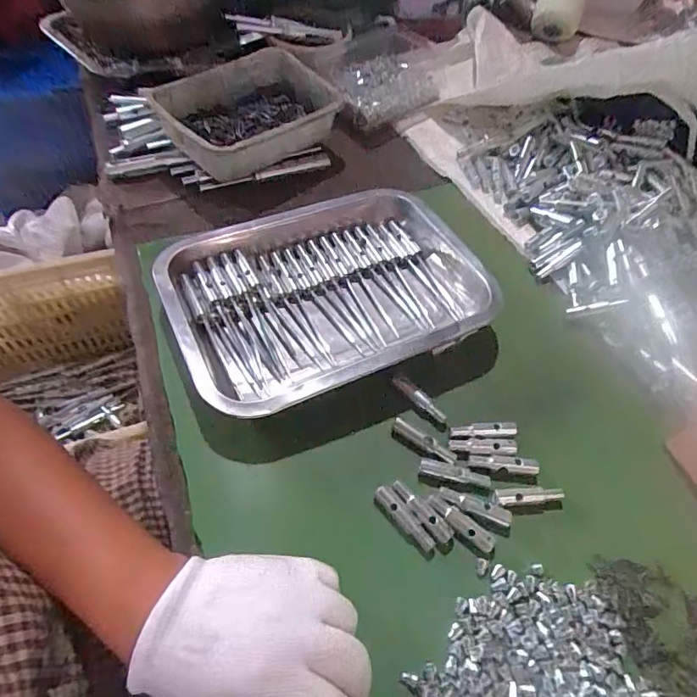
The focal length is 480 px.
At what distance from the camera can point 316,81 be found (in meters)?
0.57

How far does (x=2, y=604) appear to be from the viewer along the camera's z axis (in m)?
0.23

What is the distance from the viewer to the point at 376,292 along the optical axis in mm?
448

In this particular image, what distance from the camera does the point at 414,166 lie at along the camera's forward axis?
0.56m

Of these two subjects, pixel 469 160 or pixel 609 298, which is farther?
pixel 469 160

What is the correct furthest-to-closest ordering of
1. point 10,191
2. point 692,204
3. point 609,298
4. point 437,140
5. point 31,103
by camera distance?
point 10,191
point 31,103
point 437,140
point 692,204
point 609,298

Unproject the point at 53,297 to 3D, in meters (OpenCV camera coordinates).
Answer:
(-0.539, -0.094, 0.885)

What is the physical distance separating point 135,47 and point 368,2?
348 millimetres

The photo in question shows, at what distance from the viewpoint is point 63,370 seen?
0.98 m

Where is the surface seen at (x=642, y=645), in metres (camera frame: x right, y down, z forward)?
(0.181, 0.183, 0.298)

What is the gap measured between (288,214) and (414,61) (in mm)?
378

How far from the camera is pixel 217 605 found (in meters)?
0.25

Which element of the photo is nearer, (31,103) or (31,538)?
(31,538)

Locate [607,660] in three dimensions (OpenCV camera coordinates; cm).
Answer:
(15.6, 18.8, 29.2)

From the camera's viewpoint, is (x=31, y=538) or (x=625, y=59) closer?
(x=31, y=538)

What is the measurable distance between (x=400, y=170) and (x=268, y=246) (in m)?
0.21

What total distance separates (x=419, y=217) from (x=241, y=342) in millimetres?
211

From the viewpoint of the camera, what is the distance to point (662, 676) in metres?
0.29

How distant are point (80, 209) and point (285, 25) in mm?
719

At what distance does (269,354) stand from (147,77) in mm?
434

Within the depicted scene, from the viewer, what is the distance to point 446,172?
0.55 metres

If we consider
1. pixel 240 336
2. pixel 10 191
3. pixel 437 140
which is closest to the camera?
pixel 240 336

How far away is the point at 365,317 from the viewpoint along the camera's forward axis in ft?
1.42
